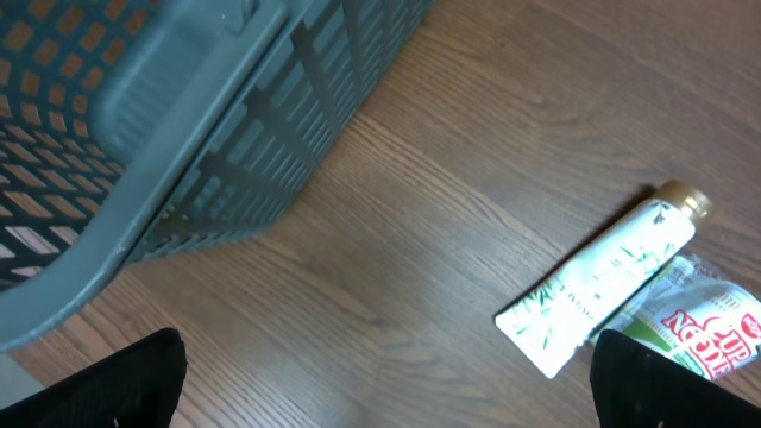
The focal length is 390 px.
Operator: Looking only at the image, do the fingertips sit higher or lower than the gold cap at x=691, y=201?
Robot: lower
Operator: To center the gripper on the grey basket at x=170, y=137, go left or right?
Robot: left
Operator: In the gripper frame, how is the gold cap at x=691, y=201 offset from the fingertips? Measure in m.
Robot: 0.276 m right, 0.067 m down, 0.242 m forward
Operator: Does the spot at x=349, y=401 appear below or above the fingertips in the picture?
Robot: below
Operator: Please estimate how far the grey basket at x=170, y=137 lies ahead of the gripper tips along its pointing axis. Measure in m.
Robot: 0.067 m
